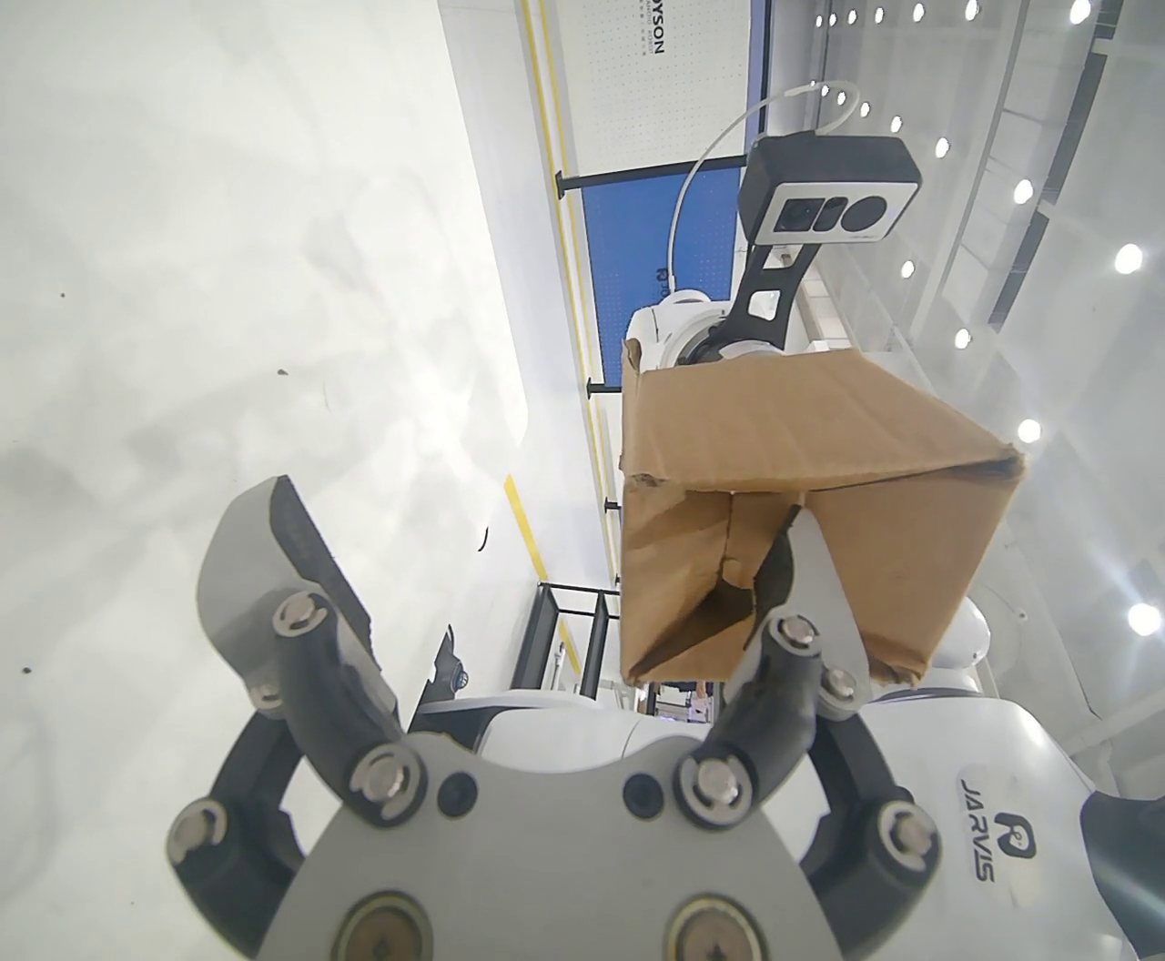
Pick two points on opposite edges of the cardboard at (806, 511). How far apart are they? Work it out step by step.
Actual size ≈ 8.7 cm
Opposite edges: (623, 511), (1004, 511)
Apparent size = 1004 - 623 = 381 px
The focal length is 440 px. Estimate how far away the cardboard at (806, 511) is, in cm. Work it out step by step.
Depth = focal length * actual size / apparent size = 440 * 8.7 / 381 = 10.0 cm
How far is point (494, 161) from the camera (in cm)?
187.1
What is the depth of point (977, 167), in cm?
367.9
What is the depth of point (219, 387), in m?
0.225
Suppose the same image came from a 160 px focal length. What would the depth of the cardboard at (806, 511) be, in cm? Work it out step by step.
Depth = focal length * actual size / apparent size = 160 * 8.7 / 381 = 3.7 cm
